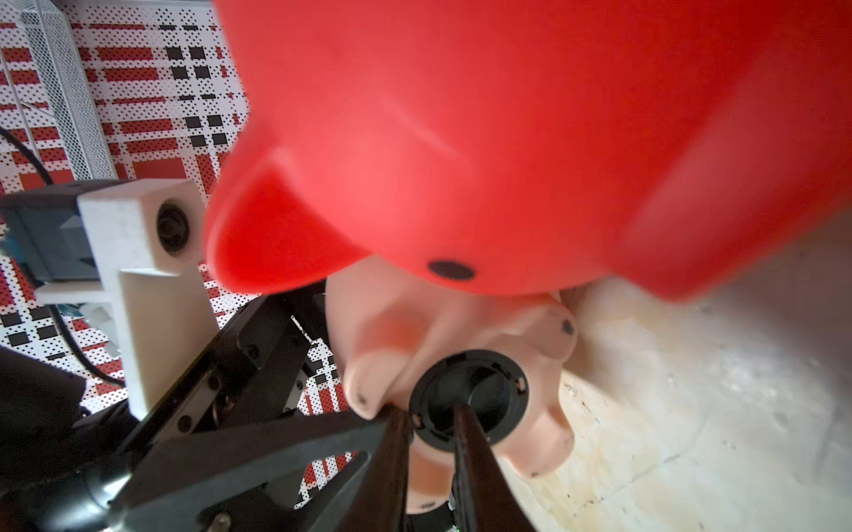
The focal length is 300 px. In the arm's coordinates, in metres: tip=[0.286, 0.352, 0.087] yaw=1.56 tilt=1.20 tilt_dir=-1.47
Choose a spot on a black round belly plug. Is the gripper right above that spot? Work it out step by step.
Black round belly plug: pixel (479, 396)
Going straight down, the gripper lands at: (523, 394)
Error right in the image ~ -0.006 m
Error up in the image ~ -0.002 m
Image right, in the arm's axes = (cos(yaw), sin(yaw)) = (cos(1.56), sin(1.56)) = (0.011, 1.000)
Image up, in the arm's axes = (-sin(yaw), cos(yaw)) = (-1.000, 0.011)
Move = error right * image right + error up * image up = -0.006 * (0.011, 1.000) + (-0.002) * (-1.000, 0.011) = (0.002, -0.006) m
New position = tip + move = (0.286, 0.352) + (0.002, -0.006) = (0.288, 0.346) m
Length of the move = sqrt(0.002**2 + (-0.006)**2) = 0.006 m
Lined up (within 0.02 m)? 0.006 < 0.02, so yes
